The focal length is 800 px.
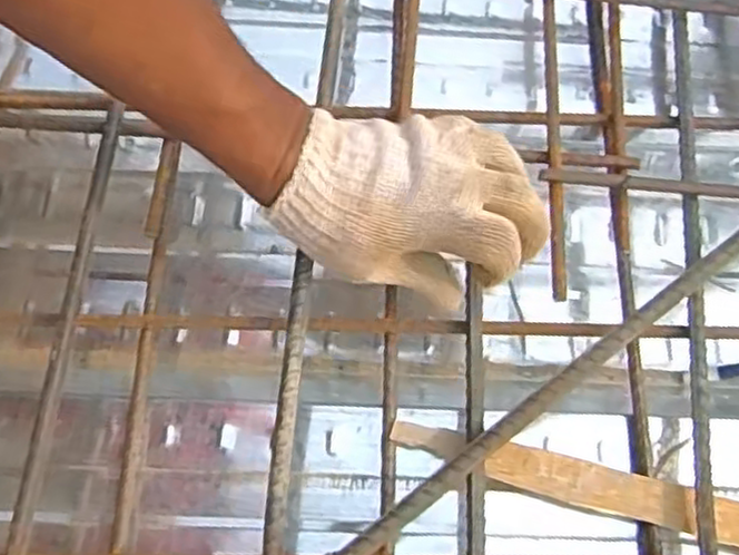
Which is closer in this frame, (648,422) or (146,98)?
(146,98)

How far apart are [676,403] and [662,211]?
0.490 ft

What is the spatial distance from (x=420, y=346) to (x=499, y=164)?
16.7cm

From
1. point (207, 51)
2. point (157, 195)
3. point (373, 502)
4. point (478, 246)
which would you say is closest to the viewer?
point (207, 51)

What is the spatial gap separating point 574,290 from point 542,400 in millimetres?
145

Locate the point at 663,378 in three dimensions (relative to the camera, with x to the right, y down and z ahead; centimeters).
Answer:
(20.7, 7.1, 55.0)

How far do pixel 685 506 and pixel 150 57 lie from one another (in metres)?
0.38

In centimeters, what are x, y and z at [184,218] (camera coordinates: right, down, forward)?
(-13.9, -4.4, 60.7)

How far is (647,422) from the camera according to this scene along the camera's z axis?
482mm

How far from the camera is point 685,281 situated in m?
0.47

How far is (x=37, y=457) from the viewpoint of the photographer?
0.45 metres

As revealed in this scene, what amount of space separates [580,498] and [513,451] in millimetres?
46

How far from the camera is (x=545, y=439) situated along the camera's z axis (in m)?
0.48

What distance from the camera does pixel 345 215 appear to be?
0.42 metres

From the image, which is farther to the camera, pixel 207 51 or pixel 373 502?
pixel 373 502

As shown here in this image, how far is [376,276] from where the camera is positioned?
1.472 ft

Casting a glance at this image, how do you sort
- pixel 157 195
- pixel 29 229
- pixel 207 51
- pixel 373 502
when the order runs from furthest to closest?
pixel 29 229, pixel 157 195, pixel 373 502, pixel 207 51

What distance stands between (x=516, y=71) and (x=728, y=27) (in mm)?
165

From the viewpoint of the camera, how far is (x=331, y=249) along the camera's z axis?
1.427 feet

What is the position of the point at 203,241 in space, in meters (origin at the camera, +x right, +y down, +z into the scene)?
(-0.121, -0.027, 0.591)

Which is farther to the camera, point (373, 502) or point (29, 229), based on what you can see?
point (29, 229)

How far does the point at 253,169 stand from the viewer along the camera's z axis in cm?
41.8

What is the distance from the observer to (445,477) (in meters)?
0.44
